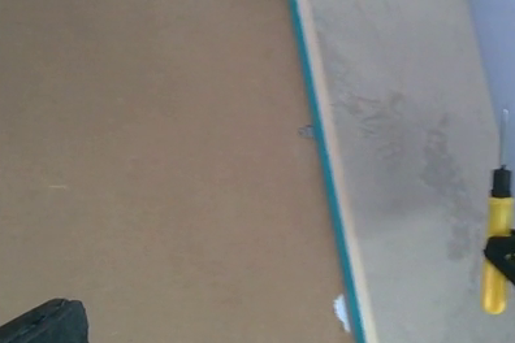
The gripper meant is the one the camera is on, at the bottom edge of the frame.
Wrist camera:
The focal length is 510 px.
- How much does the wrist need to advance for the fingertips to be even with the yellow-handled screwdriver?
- 21.9 centimetres
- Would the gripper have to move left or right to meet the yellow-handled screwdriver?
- right
